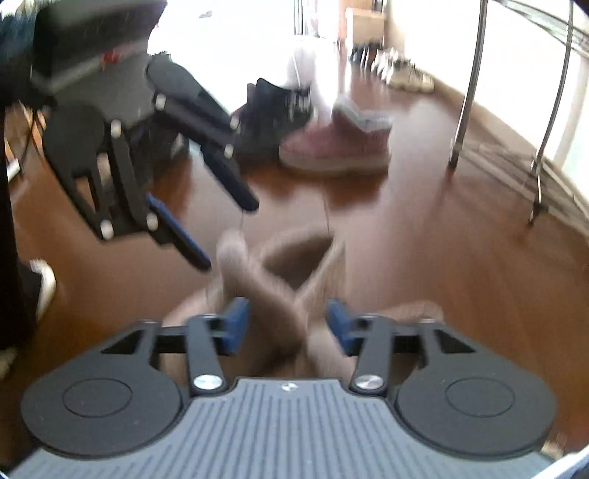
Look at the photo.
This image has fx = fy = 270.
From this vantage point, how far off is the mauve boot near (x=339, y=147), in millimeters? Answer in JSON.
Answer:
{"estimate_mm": 522}
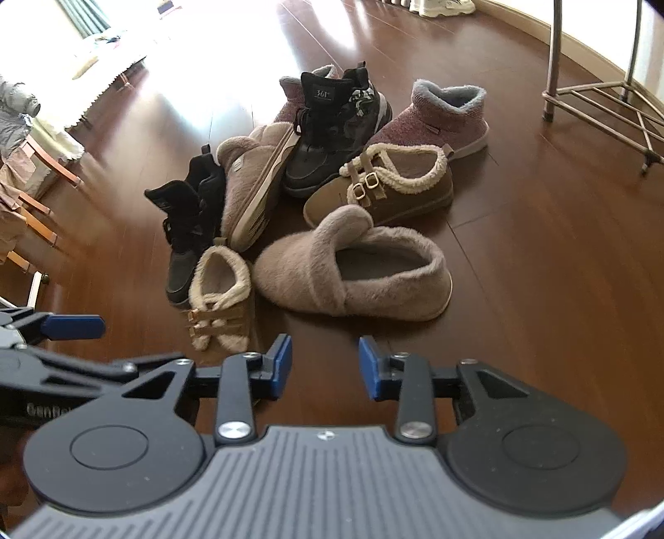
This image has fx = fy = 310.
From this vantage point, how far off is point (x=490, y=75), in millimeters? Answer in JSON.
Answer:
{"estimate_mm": 626}
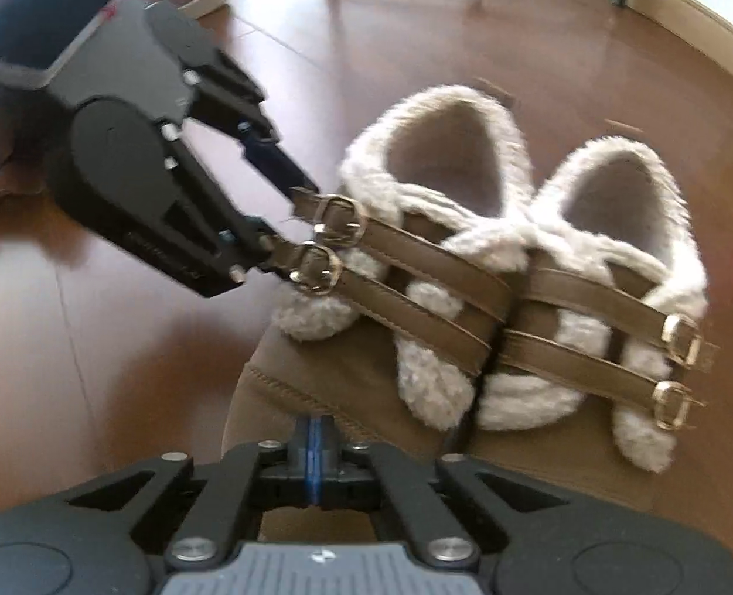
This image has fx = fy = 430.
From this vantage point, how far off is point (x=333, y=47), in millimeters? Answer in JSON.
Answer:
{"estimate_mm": 403}
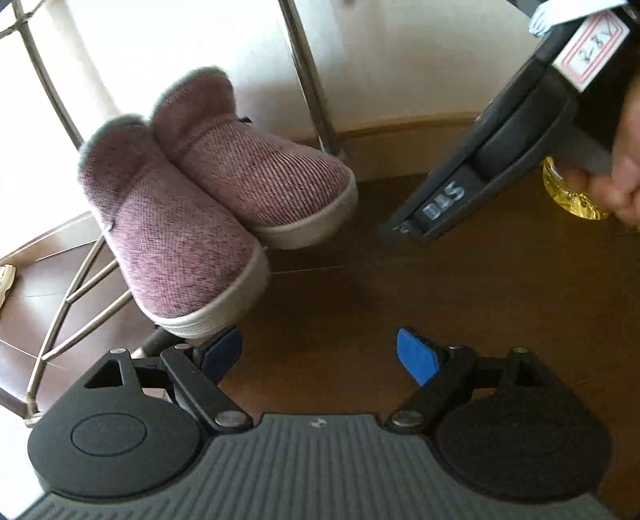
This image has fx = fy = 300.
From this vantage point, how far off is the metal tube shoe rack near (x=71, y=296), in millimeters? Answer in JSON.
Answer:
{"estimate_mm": 388}
